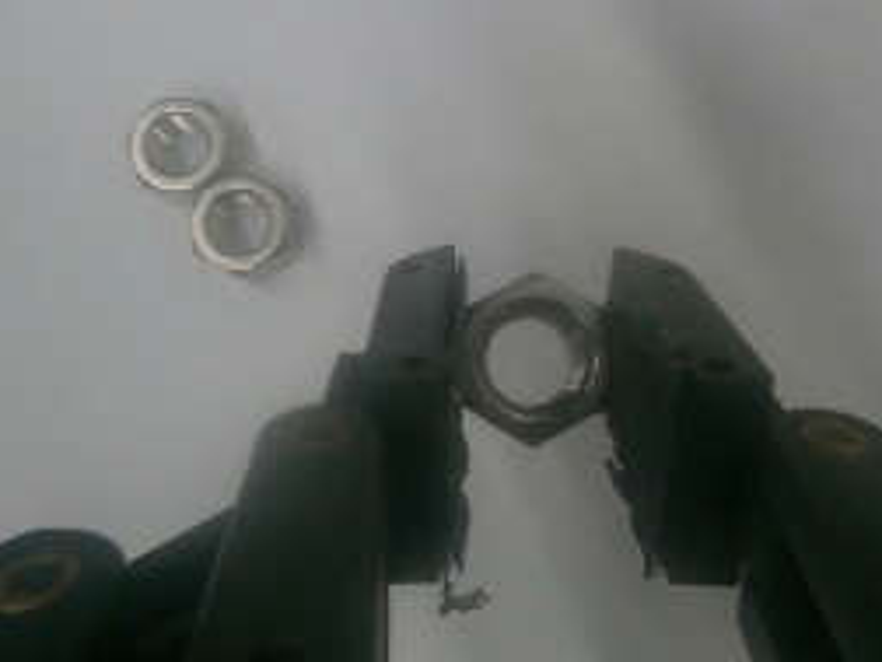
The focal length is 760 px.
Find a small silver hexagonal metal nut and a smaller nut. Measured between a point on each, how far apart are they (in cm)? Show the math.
Small silver hexagonal metal nut: pixel (526, 299), depth ~ 9.1 cm
Smaller nut: pixel (239, 250), depth ~ 17.5 cm
Offset across the image ~ 5.9 cm
Depth offset = 17.5 - 9.1 = 8.4 cm
Distance = sqrt(offset across the image**2 + depth offset**2) = sqrt(5.9**2 + 8.4**2) = 10.3 cm
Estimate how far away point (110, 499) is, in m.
0.167
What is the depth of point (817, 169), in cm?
17.7
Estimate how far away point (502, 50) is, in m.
0.181
